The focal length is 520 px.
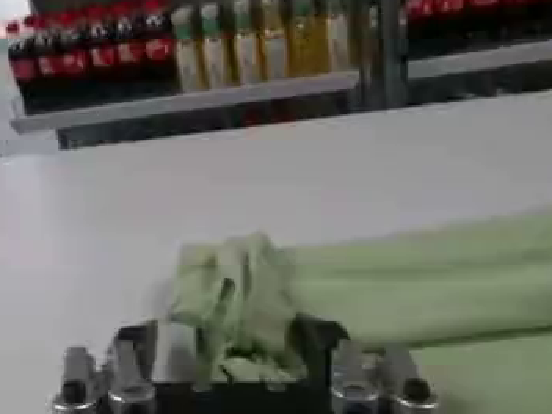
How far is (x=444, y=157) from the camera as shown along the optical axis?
44.1 cm

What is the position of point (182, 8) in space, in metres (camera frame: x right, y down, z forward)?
(-0.233, -0.493, 1.265)

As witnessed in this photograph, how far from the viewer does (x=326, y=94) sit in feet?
4.855

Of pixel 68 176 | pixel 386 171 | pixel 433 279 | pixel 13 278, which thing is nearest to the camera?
pixel 433 279

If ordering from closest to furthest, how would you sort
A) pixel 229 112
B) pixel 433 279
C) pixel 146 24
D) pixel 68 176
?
pixel 433 279
pixel 68 176
pixel 146 24
pixel 229 112

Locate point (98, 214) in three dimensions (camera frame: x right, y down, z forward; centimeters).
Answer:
(-14.3, 0.6, 40.1)

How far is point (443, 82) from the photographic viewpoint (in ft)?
4.897

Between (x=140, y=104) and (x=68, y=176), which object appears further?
(x=140, y=104)

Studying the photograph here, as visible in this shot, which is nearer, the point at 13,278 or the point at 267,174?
the point at 13,278

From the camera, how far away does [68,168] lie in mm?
530

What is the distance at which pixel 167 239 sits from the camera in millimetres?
346

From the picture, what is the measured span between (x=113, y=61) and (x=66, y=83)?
0.142m

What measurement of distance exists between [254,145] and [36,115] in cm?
95.7

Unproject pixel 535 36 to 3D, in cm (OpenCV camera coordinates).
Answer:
(58.4, -38.9, 127.9)

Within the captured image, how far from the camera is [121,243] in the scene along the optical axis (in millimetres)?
344

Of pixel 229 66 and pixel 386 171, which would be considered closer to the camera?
pixel 386 171

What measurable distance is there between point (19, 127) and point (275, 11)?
2.346 ft

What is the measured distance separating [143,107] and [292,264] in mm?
1056

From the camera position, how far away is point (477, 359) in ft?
0.738

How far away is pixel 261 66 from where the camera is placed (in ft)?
4.184

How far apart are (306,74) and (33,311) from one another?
110.5 cm

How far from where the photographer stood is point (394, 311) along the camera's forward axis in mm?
234

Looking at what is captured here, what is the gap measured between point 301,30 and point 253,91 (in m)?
0.183
